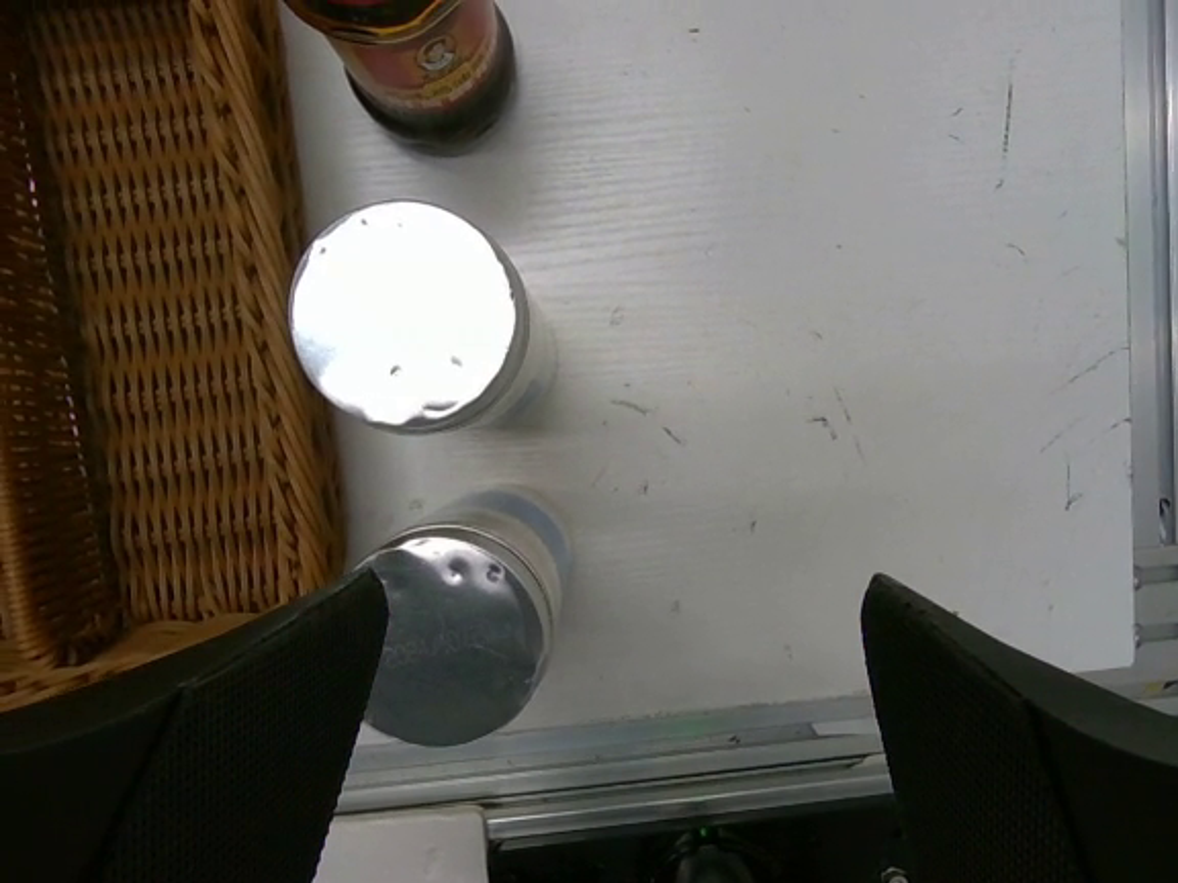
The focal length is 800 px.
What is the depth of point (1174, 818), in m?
0.060
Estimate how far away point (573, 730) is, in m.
0.366
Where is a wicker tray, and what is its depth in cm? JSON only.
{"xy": [170, 499], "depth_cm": 33.2}
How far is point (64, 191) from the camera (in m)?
0.319
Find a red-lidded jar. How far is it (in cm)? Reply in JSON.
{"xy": [430, 62], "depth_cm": 25.8}
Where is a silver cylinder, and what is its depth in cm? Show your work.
Location: (416, 332)
Edge pixels: (353, 214), (467, 427)
Size in pixels = sqrt((467 - 353)^2 + (427 - 214)^2) = 242 px
Real size: about 5.8 cm
Distance = focal length * real size / size in pixels = 800 * 5.8 / 242 = 19.2 cm
